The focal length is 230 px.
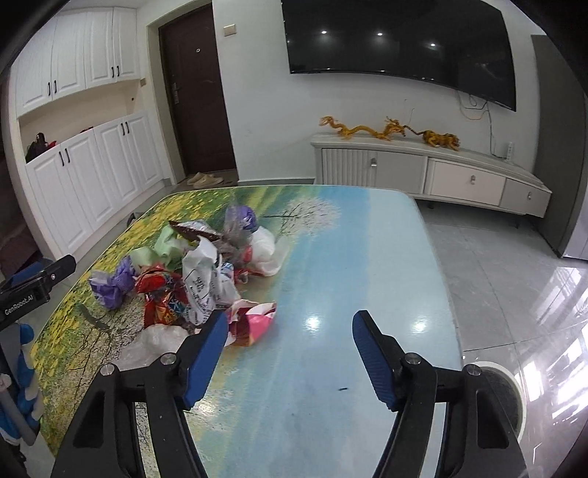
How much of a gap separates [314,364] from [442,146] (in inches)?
56.19

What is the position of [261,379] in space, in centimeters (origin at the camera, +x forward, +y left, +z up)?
(16.2, 2.4, -9.9)

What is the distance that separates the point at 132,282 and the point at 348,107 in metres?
1.399

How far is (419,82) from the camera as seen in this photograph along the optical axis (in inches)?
35.09

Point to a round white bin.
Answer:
(511, 390)

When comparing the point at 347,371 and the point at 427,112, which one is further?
the point at 427,112

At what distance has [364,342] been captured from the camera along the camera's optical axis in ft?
0.311

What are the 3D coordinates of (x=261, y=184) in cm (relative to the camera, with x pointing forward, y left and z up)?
(158.9, 21.1, 52.9)

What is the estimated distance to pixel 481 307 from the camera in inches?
25.55

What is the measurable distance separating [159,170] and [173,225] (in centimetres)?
237.5

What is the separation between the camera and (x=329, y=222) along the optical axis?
33.1cm

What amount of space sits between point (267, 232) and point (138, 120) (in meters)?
2.389

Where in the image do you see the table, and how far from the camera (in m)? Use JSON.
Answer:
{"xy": [331, 294], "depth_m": 0.225}

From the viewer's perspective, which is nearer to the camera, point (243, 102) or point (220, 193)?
point (220, 193)

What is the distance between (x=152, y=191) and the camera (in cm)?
201.7

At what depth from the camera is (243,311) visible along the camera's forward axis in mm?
182

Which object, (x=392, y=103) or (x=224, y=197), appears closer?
(x=224, y=197)

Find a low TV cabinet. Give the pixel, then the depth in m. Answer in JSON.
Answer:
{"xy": [441, 173], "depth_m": 0.993}

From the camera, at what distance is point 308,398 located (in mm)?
146

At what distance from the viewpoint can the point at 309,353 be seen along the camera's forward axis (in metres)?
0.177

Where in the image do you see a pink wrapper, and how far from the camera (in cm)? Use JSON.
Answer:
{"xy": [257, 324], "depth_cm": 17.8}
